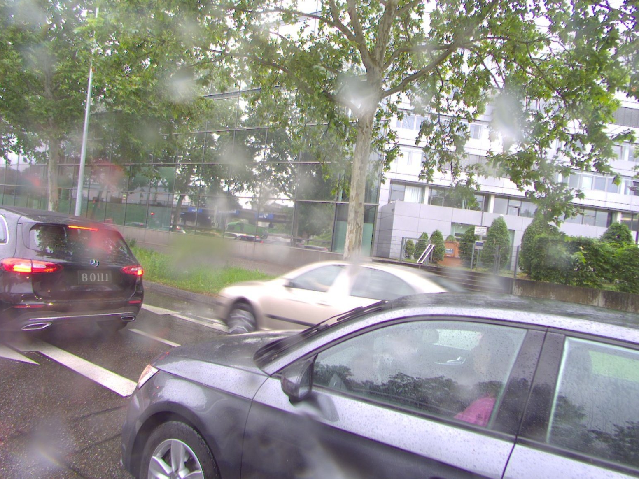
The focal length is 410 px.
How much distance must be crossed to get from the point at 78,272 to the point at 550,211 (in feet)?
28.2

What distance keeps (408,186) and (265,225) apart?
2619cm

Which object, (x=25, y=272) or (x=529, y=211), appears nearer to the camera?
(x=25, y=272)

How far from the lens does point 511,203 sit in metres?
46.0

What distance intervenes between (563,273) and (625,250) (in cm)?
209

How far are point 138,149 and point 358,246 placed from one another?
1301 cm

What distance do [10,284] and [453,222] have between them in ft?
122

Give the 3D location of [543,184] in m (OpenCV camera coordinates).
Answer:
(4.63, -1.10, 8.35)

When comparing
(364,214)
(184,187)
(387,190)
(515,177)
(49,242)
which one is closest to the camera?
(49,242)

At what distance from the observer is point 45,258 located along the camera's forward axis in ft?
14.8

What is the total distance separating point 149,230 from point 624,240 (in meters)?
27.4

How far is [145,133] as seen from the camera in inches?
679

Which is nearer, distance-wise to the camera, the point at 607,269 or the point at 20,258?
the point at 20,258

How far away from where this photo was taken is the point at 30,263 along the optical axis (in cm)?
441

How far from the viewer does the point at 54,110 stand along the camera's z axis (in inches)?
640

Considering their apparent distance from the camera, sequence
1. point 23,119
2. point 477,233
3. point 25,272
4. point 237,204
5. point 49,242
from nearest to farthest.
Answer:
point 25,272 < point 49,242 < point 23,119 < point 477,233 < point 237,204

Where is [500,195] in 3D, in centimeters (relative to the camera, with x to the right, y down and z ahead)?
(1999, -467, 4454)

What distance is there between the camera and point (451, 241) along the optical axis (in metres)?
32.4

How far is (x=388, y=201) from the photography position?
43594 mm

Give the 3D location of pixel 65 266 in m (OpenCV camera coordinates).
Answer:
(-2.82, 0.29, 4.56)

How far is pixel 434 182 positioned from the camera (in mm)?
12138

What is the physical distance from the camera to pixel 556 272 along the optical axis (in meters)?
15.4
